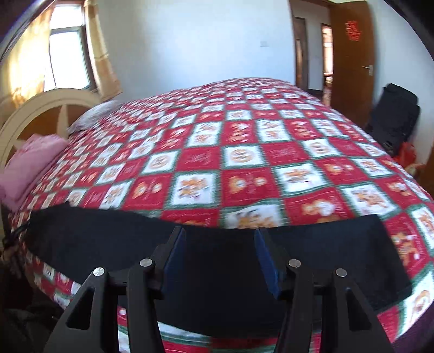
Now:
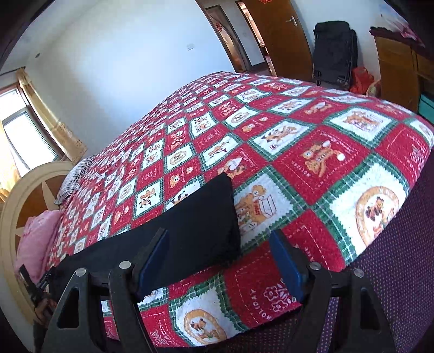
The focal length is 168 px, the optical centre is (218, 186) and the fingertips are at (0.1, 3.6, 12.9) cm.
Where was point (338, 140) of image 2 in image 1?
[416, 239]
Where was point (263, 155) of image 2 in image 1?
[357, 216]
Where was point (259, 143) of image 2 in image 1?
[350, 197]
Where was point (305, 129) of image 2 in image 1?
[392, 208]
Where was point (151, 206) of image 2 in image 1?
[198, 203]
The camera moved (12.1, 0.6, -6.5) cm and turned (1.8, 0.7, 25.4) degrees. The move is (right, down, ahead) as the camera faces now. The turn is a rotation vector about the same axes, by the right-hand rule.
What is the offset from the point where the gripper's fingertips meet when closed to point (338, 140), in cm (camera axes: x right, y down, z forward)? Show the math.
In image 1: (416, 239)
Lens distortion: too large to triangulate
Estimated depth ≈ 15.0 cm
Right of the camera ≈ 13.7 cm
Down from the camera ≈ -5.3 cm
Offset = (right, down, depth) - fingertips = (13.7, -5.3, 15.0) - (0.1, 3.6, 12.9) = (13.6, -8.9, 2.1) cm
Between the fingers? no
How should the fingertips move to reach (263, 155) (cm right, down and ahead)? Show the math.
In image 1: (357, 216)
Lens distortion: too large to triangulate
Estimated depth ≈ 23.3 cm
Right of the camera ≈ 6.4 cm
Down from the camera ≈ -4.5 cm
Offset = (right, down, depth) - fingertips = (6.4, -4.5, 23.3) - (0.1, 3.6, 12.9) = (6.3, -8.1, 10.4) cm
Between the fingers? no
